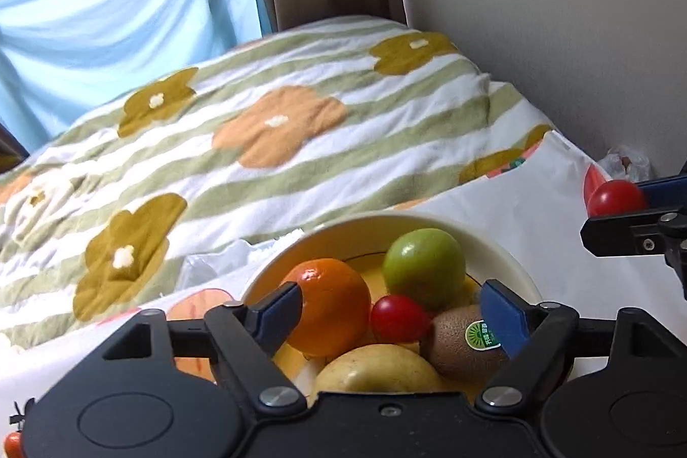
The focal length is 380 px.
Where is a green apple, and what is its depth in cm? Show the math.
Location: (423, 263)
Edges: (389, 249), (463, 283)
Span in pixels = sqrt((463 - 389)^2 + (283 - 249)^2) = 81 px
Physical span ≈ 5.2 cm
Distance from the camera = focal length * physical span / span in pixels = 380 * 5.2 / 81 = 24.4 cm
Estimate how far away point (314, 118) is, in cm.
76.0
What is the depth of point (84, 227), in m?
0.616
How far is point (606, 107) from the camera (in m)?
0.725
